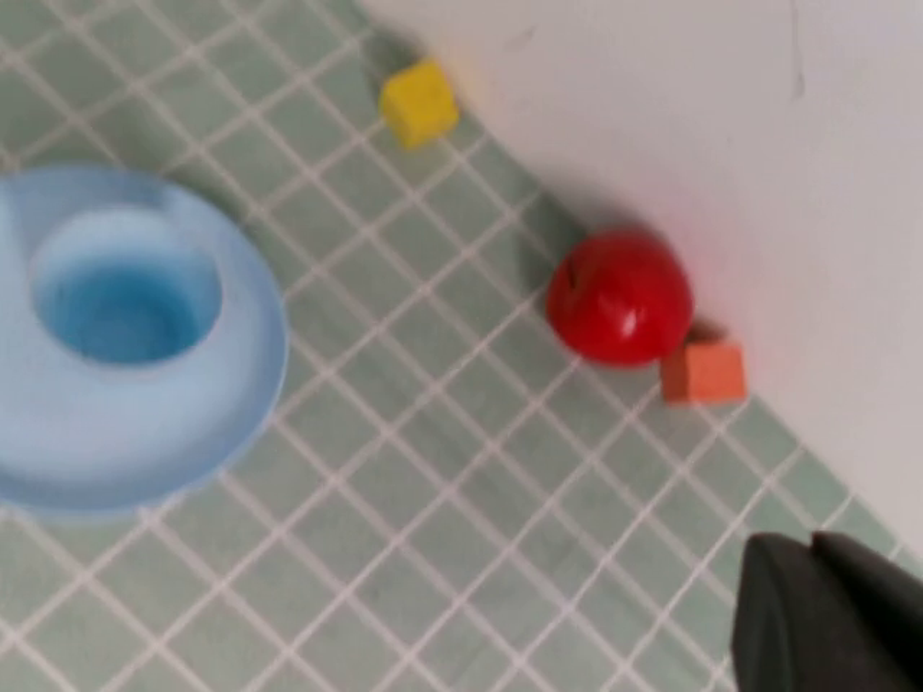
narrower than 20 centimeters, the red ball? (Y/N) Y.
For a two-finger grasp, how wide is the orange block? 4.8 centimeters.
If you measured straight from the red ball seen at (620,306) to the orange block seen at (703,374) with a ruler, what would you get? 8.4 centimeters.
